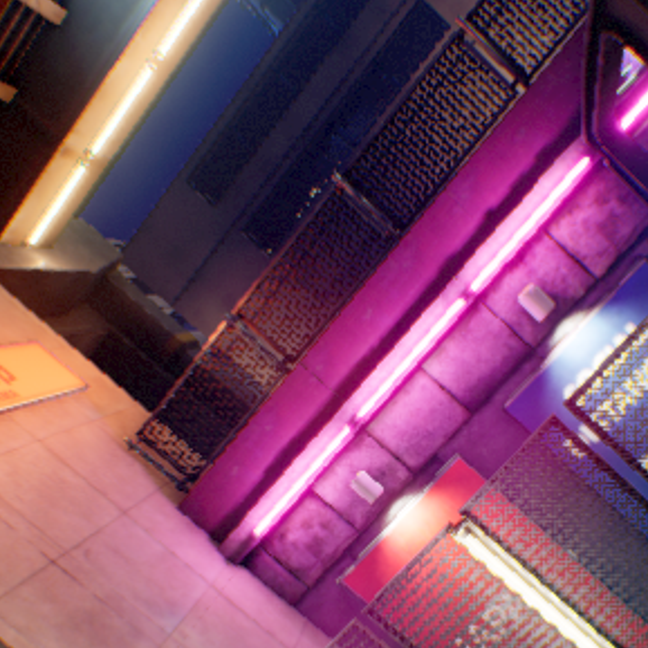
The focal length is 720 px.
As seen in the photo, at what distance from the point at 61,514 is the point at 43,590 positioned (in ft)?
4.73

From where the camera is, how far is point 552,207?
9421 mm

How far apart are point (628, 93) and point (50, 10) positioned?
1114cm

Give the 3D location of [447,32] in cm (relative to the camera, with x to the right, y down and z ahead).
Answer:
(494, -1083, 3011)

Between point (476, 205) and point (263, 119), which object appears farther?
point (263, 119)

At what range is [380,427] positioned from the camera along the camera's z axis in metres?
10.1

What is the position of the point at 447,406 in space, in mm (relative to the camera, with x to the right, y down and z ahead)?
(1750, 1201, 9915)

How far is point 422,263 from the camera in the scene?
392 inches

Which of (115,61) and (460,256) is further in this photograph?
(115,61)

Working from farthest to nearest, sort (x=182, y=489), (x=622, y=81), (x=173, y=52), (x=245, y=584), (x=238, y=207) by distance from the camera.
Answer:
(x=238, y=207) → (x=173, y=52) → (x=182, y=489) → (x=245, y=584) → (x=622, y=81)

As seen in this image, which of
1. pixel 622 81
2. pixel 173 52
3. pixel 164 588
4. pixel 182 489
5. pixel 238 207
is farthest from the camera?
pixel 238 207

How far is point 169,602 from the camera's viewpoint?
8632 mm

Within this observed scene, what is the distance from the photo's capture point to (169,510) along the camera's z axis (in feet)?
34.6

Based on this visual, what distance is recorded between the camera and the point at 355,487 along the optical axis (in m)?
9.80

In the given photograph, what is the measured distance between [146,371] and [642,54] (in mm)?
16573

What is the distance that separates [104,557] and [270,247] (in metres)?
24.7

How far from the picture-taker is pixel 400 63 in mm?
31343

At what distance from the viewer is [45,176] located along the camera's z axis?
630 inches

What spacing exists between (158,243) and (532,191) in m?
24.9

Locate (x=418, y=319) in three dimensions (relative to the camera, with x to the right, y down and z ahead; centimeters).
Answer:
(130, 0, 980)

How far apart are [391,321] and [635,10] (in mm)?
5192

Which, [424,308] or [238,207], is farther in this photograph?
[238,207]

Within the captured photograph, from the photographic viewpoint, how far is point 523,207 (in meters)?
9.49
